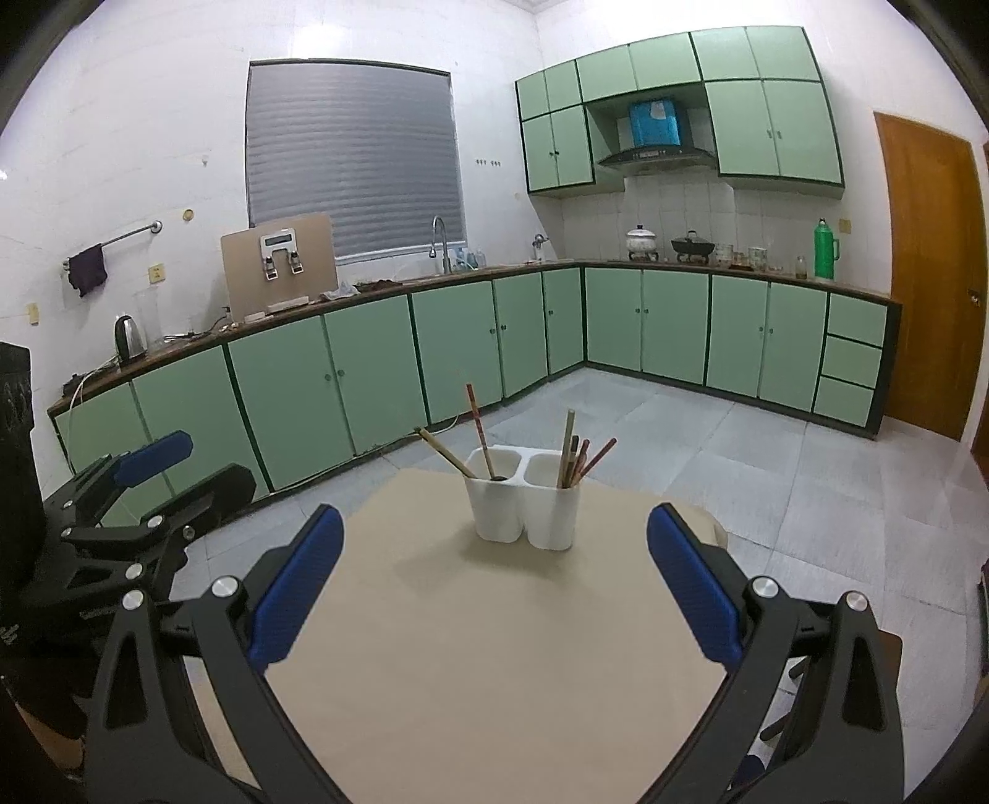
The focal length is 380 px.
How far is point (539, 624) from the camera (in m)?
0.385
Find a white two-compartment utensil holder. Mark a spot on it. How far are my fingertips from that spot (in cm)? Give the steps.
Where the fingertips would meet: at (499, 509), depth ~ 12.9 cm
White two-compartment utensil holder: at (526, 501), depth ~ 46.6 cm
Forward = object depth - fingertip depth = 46.6 - 12.9 = 33.7 cm
Right of the fingertips ~ 3.8 cm
Down from the fingertips ~ 8.5 cm
Total distance = sqrt(forward**2 + right**2 + down**2) = sqrt(33.7**2 + 3.8**2 + 8.5**2) = 35.0 cm
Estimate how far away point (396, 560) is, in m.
0.499
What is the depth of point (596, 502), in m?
0.581
